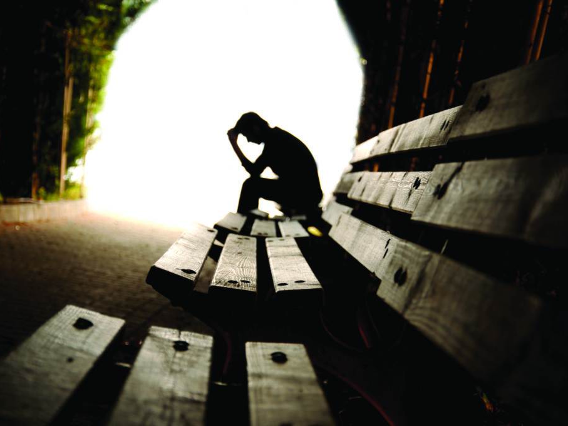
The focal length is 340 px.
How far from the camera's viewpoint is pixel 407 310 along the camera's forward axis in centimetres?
73

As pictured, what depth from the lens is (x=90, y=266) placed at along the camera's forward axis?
368 centimetres

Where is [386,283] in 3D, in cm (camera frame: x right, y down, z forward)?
(26, 18, 88)

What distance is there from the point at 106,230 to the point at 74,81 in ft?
11.4

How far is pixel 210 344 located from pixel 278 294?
23 centimetres

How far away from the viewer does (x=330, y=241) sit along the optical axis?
271 cm

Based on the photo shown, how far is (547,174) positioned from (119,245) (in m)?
5.06

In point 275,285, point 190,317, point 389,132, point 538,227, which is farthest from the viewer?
point 190,317

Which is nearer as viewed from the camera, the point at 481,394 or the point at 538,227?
the point at 538,227

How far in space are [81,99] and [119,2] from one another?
2.21 metres

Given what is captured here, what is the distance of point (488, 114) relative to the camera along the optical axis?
743mm

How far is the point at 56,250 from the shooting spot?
163 inches

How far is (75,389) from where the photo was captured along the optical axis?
620 mm

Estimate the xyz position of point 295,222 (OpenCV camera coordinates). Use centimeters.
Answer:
(8, 7, 251)

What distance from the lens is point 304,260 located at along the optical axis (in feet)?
4.34

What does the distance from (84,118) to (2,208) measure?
2.94 metres

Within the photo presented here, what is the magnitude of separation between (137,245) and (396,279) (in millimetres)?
4681

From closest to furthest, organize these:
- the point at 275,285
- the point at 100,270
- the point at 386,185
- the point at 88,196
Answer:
the point at 275,285 → the point at 386,185 → the point at 100,270 → the point at 88,196

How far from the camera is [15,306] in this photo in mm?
2507

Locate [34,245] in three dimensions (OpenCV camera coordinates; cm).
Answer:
(-316, 41, 421)

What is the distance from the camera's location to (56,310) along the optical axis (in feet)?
8.39

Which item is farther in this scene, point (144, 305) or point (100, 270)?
point (100, 270)

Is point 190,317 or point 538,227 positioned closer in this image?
point 538,227
